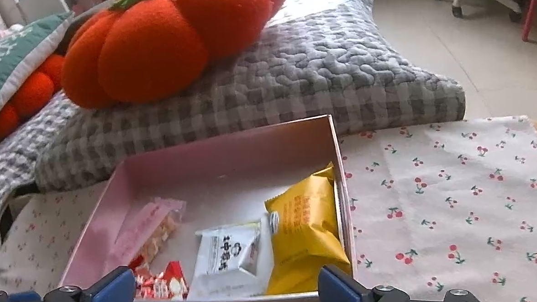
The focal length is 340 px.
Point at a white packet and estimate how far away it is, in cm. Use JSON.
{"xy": [224, 272], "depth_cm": 26.3}
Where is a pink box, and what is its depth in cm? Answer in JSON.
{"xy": [224, 177], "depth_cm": 38.2}
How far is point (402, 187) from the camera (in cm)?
28.8
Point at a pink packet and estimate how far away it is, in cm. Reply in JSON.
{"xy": [143, 235], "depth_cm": 32.0}
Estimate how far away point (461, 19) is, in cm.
115.5
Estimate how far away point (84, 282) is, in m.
0.31
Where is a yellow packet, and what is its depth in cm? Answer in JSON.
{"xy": [303, 219], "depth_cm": 24.0}
